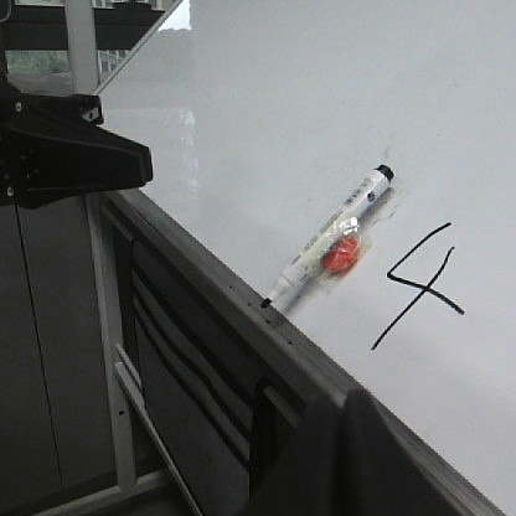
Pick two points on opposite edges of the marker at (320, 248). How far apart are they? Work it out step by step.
Real size ≈ 12.2 cm
Edge pixels: (277, 298), (390, 169)
Apparent size = √((390 - 277)² + (298 - 169)²) = 171 px
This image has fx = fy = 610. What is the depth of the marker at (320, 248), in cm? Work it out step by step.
Distance from the camera = focal length · real size / apparent size = 610 · 12.2 / 171 = 43.5 cm
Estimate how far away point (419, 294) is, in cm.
37.1
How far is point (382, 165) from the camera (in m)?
0.426
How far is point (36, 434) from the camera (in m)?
1.192
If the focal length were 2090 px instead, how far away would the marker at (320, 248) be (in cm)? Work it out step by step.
Distance from the camera = focal length · real size / apparent size = 2090 · 12.2 / 171 = 149.1 cm
